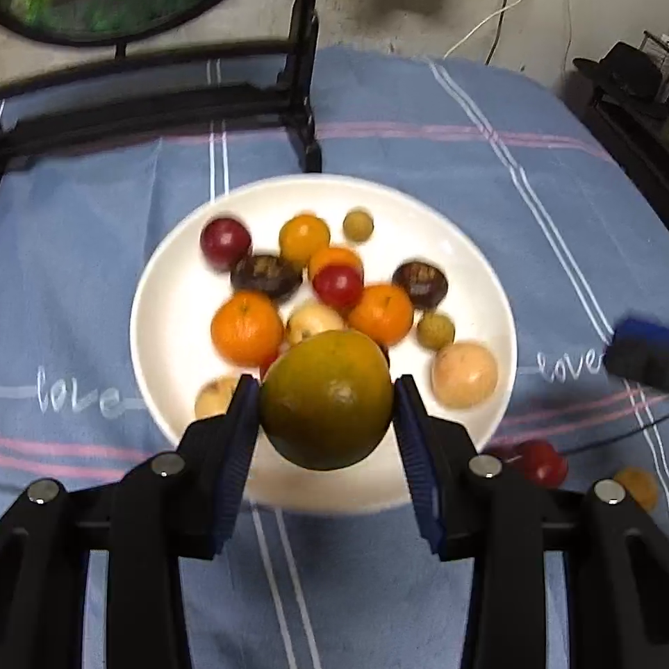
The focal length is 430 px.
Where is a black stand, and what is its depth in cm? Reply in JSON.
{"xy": [137, 120], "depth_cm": 36.8}
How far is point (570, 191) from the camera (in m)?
0.42
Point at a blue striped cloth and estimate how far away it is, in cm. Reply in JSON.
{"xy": [12, 321], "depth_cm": 25.8}
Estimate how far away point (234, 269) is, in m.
0.29
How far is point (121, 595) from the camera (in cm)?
4.3
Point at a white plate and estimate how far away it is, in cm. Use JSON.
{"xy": [185, 279], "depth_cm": 28.9}
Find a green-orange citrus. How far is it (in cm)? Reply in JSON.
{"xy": [328, 400], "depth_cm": 10.6}
